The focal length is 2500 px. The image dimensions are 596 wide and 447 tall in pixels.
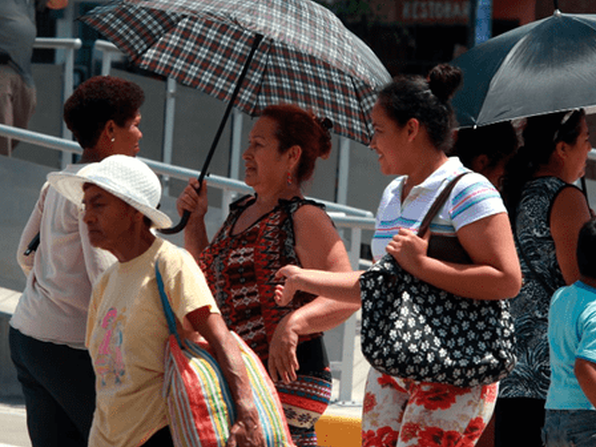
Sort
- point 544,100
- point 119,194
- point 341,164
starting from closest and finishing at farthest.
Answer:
1. point 119,194
2. point 544,100
3. point 341,164

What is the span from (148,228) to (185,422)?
2.61 ft

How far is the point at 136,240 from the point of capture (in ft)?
23.0

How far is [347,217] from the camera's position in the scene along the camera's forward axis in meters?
15.3

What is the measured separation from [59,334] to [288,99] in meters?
2.22

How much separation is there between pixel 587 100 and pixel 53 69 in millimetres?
15482

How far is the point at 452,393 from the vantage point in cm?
713

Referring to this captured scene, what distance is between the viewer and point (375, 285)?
7.21 meters

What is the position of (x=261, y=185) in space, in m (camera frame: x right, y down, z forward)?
(-0.12, -0.12, 8.22)

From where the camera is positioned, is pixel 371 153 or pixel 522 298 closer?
pixel 522 298

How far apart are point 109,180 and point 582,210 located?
1863mm

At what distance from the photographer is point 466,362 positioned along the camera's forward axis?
701 cm

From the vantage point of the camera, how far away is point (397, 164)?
298 inches

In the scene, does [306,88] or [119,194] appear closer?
[119,194]

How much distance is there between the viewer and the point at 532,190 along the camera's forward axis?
824 centimetres

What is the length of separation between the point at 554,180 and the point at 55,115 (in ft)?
50.9

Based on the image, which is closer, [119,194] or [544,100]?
[119,194]

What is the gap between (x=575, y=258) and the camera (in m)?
8.09

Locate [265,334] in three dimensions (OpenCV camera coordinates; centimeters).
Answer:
(-10, 35, 782)

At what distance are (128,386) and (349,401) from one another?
28.6 ft

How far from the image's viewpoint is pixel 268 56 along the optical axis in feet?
32.6

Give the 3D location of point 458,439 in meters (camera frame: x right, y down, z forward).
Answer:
(0.46, 0.62, 7.14)

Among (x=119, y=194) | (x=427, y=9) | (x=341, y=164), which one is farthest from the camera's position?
(x=427, y=9)
